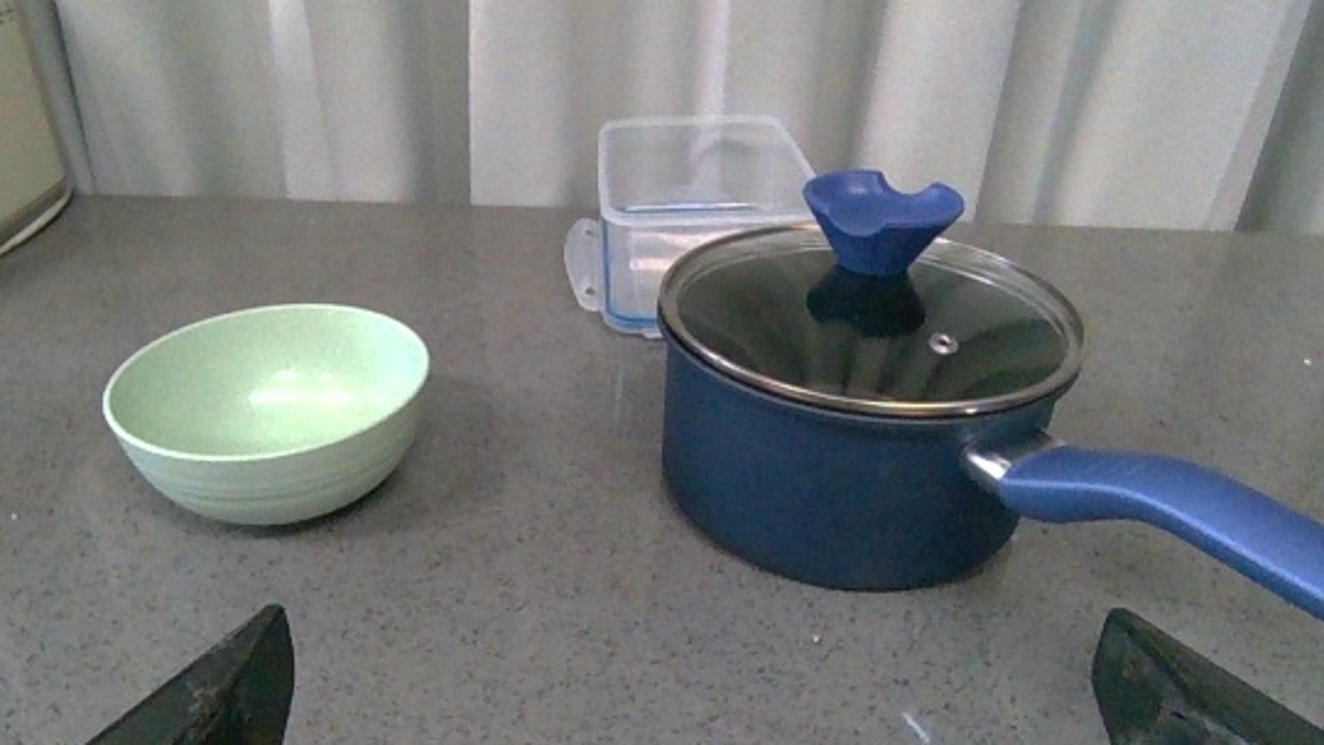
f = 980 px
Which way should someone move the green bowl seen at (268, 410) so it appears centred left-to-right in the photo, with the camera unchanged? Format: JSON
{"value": "right"}
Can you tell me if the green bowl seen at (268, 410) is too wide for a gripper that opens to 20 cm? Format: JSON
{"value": false}
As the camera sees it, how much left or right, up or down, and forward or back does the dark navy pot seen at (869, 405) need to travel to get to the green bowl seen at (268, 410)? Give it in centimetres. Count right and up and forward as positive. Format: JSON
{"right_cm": -25.3, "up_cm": -0.1, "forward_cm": 13.7}
